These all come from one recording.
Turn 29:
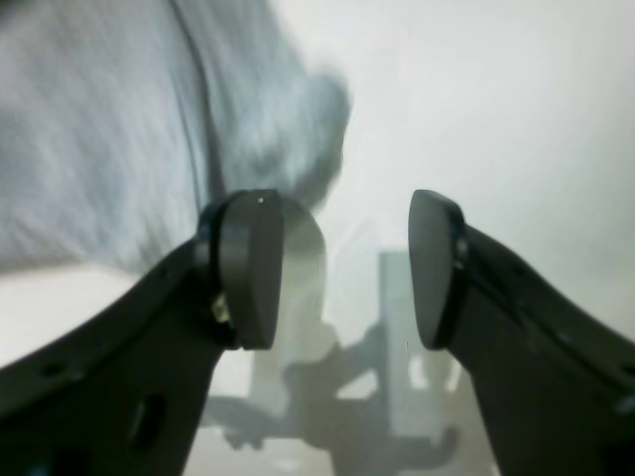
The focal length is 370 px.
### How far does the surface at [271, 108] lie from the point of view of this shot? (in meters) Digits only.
0.167

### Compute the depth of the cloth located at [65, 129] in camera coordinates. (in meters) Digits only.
0.172

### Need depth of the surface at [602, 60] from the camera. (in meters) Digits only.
0.153

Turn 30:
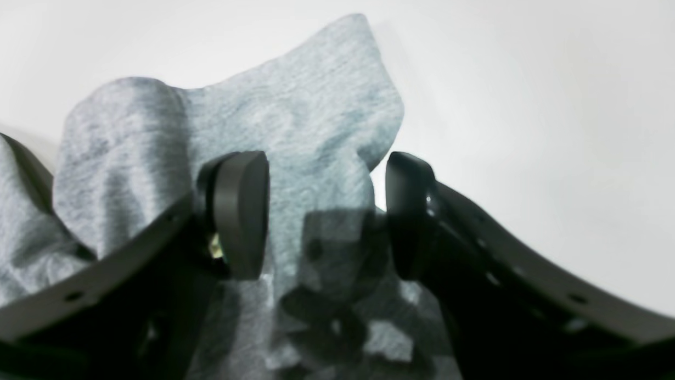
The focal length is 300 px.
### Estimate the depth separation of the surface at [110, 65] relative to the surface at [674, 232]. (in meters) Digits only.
0.034

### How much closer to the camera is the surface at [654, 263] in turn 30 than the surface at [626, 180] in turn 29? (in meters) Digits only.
0.024

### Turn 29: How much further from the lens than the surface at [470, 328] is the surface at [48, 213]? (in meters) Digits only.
0.092

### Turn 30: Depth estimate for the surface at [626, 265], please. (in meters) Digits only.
0.134

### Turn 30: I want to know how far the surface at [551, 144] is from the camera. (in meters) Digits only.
0.142

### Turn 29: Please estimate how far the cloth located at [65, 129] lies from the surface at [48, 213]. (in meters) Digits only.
0.036

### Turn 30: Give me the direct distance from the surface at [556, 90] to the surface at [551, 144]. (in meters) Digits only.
0.027

